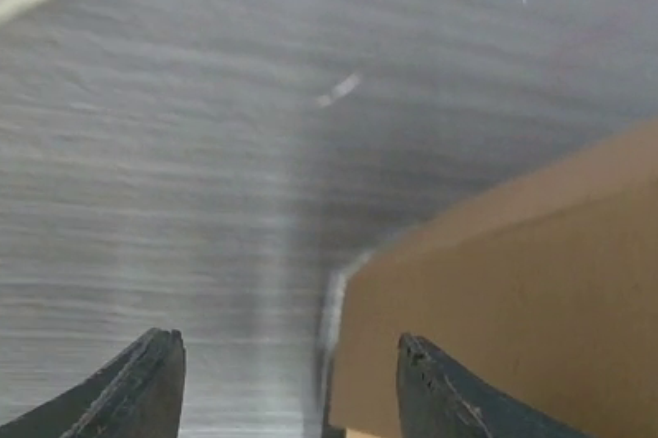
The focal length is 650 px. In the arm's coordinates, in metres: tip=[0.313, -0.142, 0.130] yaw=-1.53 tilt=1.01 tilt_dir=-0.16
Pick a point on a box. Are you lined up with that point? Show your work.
Box: pixel (637, 287)
Where the gripper would land if it went straight down: (202, 343)
Gap right in the picture ≈ 0.059 m
Gap up in the picture ≈ 0.013 m
Picture right, in the arm's axes = (cos(yaw), sin(yaw)) = (cos(-1.53), sin(-1.53)) = (0.041, -0.999)
Picture up, in the arm's axes = (-sin(yaw), cos(yaw)) = (0.999, 0.041)
Move = gap right × picture right + gap up × picture up = 0.059 × (0.041, -0.999) + 0.013 × (0.999, 0.041) = (0.015, -0.058) m
Goal = tip + move = (0.313, -0.142) + (0.015, -0.058) = (0.328, -0.200) m
Length of the move = √(0.015² + (-0.058)²) = 0.060 m
Lined up (within 0.02 m)? 0.060 ≥ 0.02, so no
